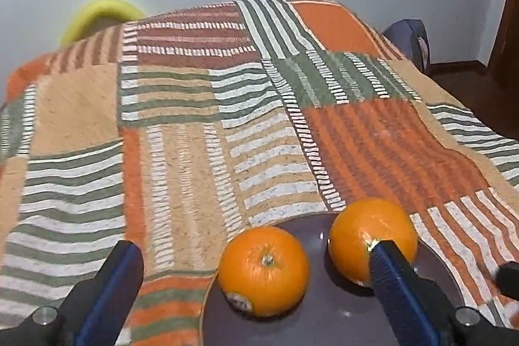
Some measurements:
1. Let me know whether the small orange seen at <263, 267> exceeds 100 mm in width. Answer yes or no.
No
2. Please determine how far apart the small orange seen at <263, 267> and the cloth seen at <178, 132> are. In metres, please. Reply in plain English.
A string stretched from the small orange seen at <263, 267> to the cloth seen at <178, 132> would measure 0.219 m.
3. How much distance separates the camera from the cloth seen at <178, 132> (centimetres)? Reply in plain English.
Measured from the camera, the cloth seen at <178, 132> is 38.9 cm away.
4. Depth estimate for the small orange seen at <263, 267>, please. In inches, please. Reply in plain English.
The distance between the lens and the small orange seen at <263, 267> is 8.6 in.
